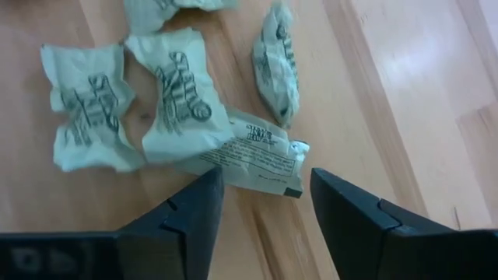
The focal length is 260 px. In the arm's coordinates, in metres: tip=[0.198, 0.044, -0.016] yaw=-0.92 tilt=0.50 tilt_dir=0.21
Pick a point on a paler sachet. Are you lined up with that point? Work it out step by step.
Paler sachet: pixel (258, 159)
Going straight down, the gripper lands at: (272, 181)
Error right in the picture: about -0.007 m
Error up in the picture: about 0.009 m
Picture right, in the arm's axes = (cos(yaw), sin(yaw)) = (cos(-0.92), sin(-0.92)) = (0.606, -0.796)
Picture up, in the arm's axes = (-sin(yaw), cos(yaw)) = (0.796, 0.606)
Move = error right * picture right + error up * picture up = -0.007 * (0.606, -0.796) + 0.009 * (0.796, 0.606) = (0.003, 0.011) m
Target = tip + move = (0.198, 0.044) + (0.003, 0.011) = (0.201, 0.055) m
Distance to move = sqrt(0.003^2 + 0.011^2) = 0.011 m
Lined up (within 0.02 m)? 0.011 < 0.02, so yes
